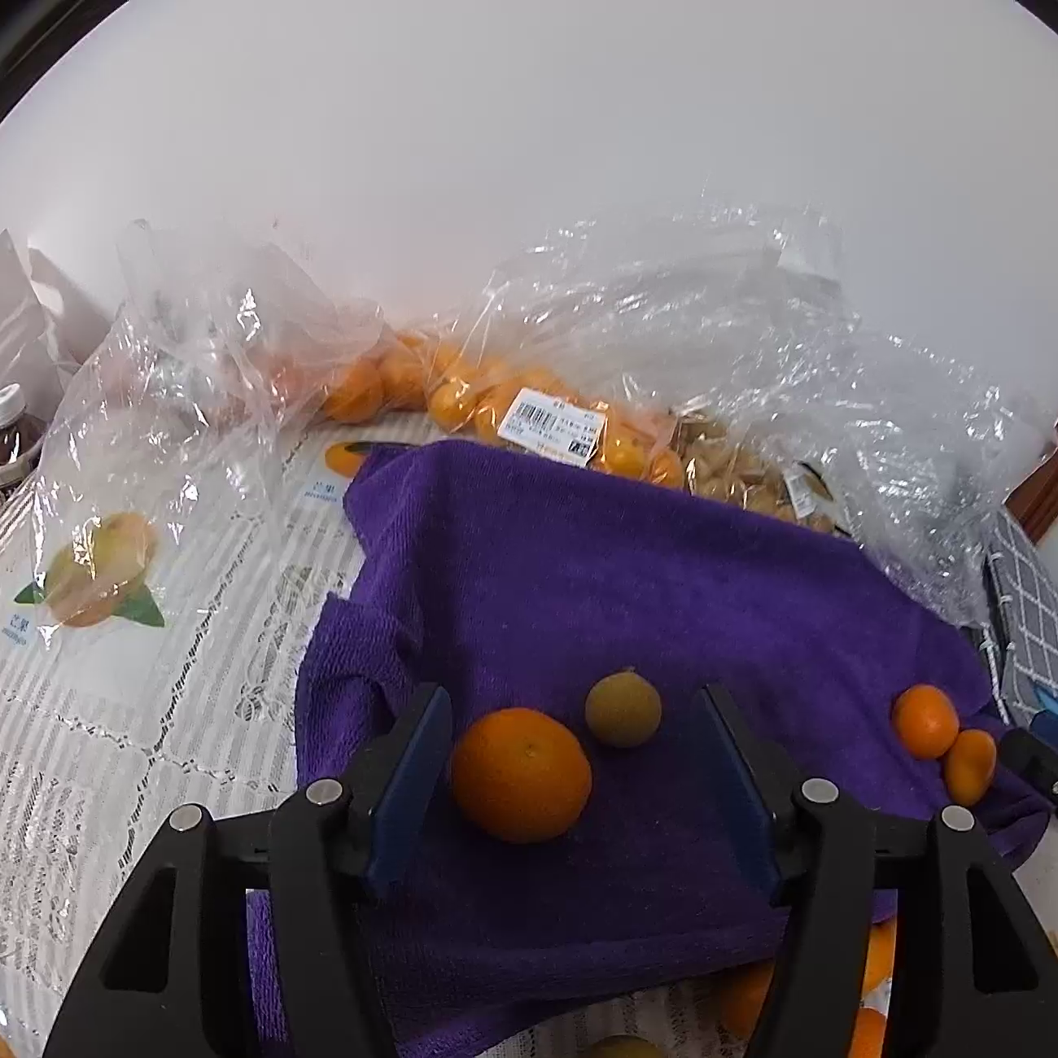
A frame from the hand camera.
How wide is the small greenish-brown fruit, for grasping purposes? Give it in cm.
=> Roughly 2.6 cm
Tell me which of the orange and the purple towel is more distant from the lens.
=> The purple towel
The small greenish-brown fruit is how far from the camera? Give it in cm.
=> Roughly 15.9 cm
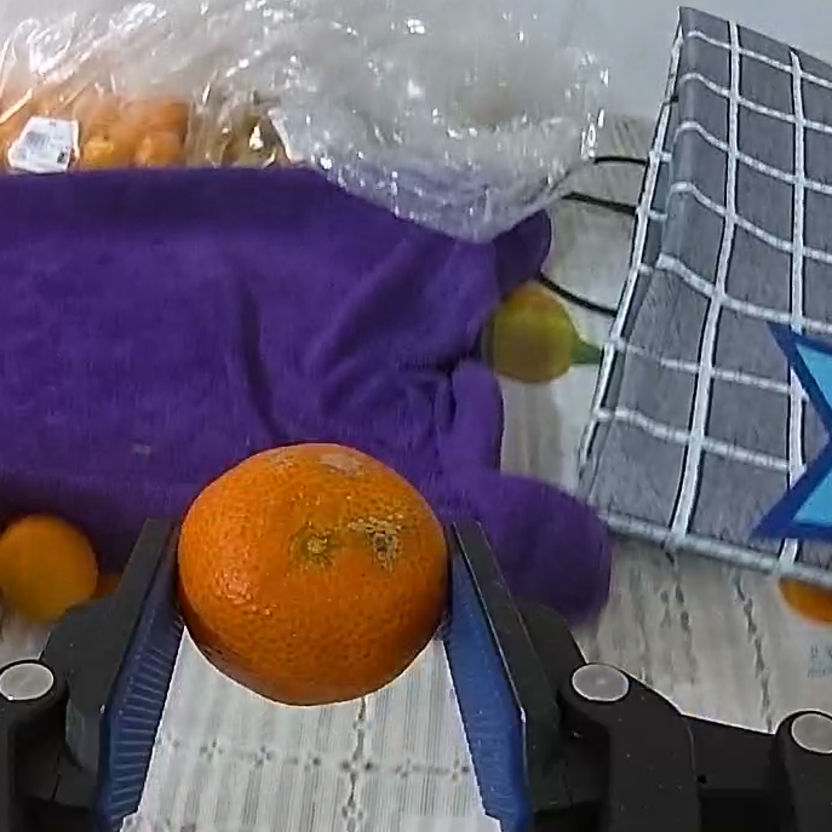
How wide is the orange, for grasping purposes? Give it in cm.
=> Roughly 4.0 cm
The orange is how far from the camera? Give it in cm.
=> Roughly 9.9 cm
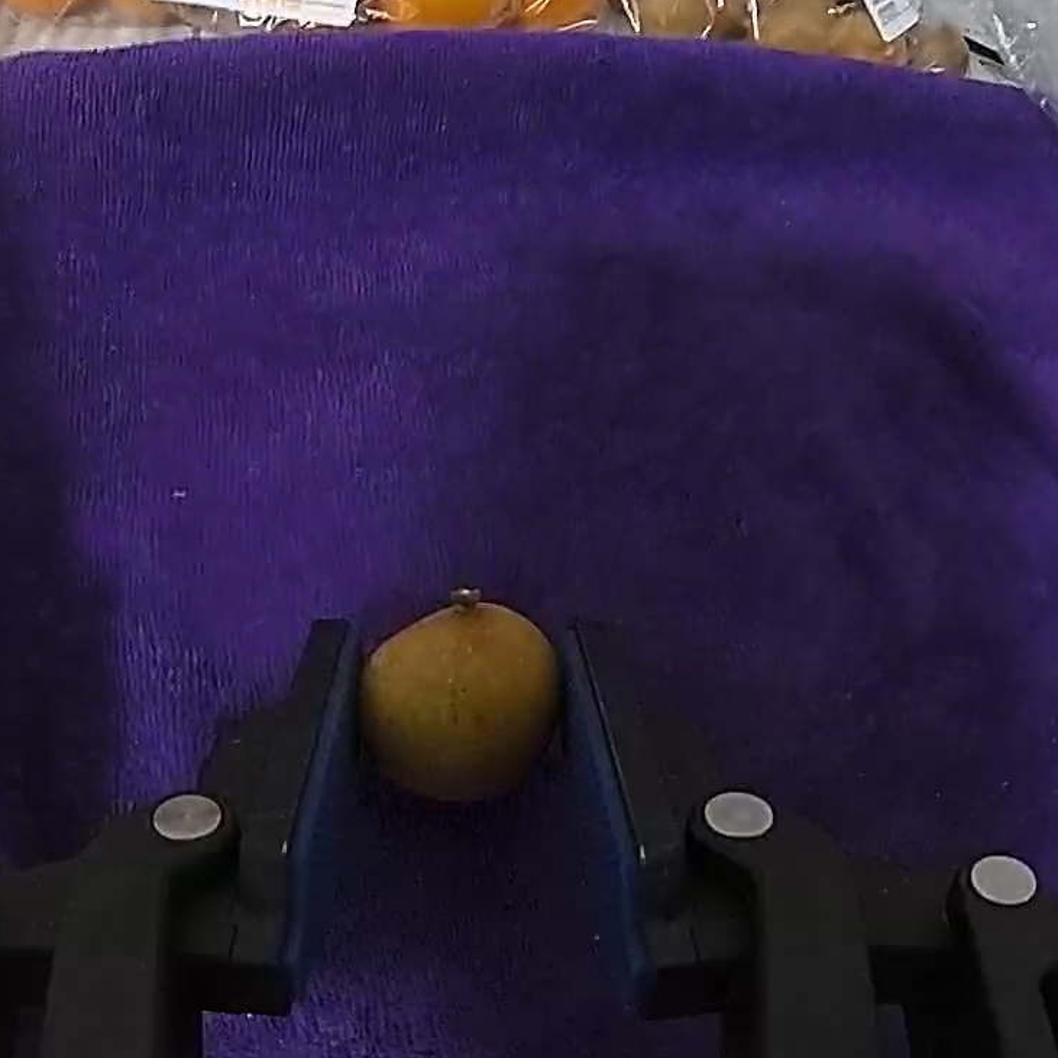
How wide is the small olive-brown fruit, for grasping purposes? Give it in cm.
=> Roughly 2.8 cm
The small olive-brown fruit is how far from the camera? Give it in cm.
=> Roughly 10.7 cm
